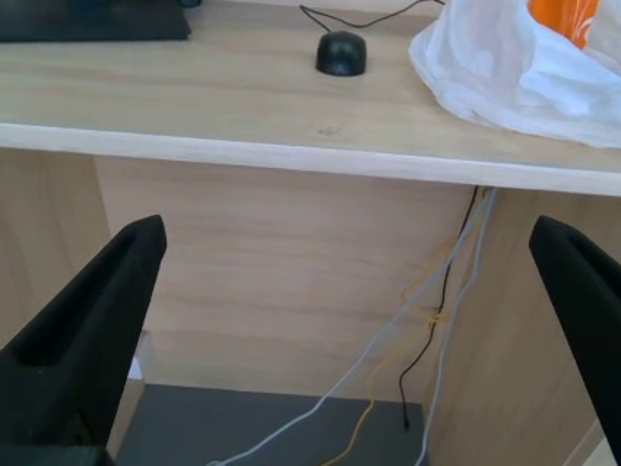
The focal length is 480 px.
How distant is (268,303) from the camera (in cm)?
104.1

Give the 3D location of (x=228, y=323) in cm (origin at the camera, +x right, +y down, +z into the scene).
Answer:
(-19.0, 21.0, 109.1)

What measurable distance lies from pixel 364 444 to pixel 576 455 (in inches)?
24.98

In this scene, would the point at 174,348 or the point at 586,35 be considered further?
the point at 174,348

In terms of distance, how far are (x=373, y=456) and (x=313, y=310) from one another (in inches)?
15.08

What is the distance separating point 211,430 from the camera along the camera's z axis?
3.685 feet

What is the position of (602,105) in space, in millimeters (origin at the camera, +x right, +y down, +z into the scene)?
(191, -83, 311)

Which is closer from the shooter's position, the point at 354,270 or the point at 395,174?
the point at 395,174

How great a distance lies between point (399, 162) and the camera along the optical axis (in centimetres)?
34.8

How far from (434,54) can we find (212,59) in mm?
218

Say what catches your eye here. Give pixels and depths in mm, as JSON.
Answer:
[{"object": "bag", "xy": [580, 66], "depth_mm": 300}]

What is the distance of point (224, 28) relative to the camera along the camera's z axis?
22.83 inches

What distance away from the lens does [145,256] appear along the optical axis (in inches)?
4.64

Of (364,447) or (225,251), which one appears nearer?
(225,251)

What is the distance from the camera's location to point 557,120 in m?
0.34

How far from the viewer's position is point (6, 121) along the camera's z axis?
352mm

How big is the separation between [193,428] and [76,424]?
1155mm

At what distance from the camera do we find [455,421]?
3.126ft
